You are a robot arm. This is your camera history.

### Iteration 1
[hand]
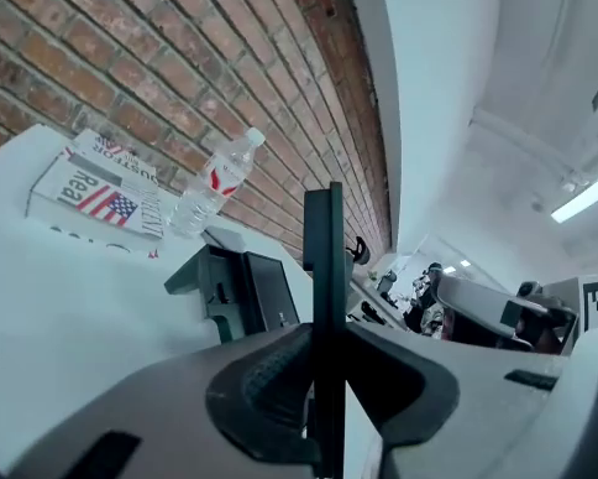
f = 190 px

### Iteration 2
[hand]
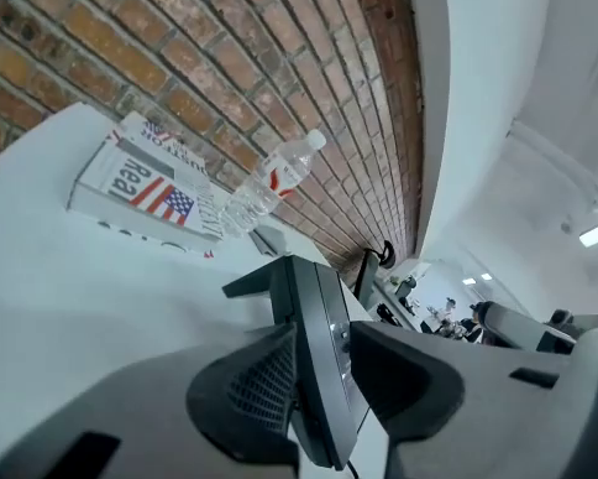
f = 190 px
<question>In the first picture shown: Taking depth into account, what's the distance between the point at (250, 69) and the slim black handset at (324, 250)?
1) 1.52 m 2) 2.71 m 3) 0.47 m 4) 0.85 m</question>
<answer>3</answer>
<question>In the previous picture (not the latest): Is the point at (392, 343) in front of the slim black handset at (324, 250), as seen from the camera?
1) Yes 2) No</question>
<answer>1</answer>
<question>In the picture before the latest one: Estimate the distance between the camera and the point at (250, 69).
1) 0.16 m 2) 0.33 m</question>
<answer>2</answer>
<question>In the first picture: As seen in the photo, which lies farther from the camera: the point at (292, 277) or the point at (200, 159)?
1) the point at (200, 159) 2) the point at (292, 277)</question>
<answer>2</answer>
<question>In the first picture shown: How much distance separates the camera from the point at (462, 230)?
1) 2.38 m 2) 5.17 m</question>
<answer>1</answer>
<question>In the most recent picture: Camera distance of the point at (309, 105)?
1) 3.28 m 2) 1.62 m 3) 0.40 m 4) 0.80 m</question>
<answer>3</answer>
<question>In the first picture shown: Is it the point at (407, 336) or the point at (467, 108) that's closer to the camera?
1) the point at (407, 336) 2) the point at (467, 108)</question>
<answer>1</answer>
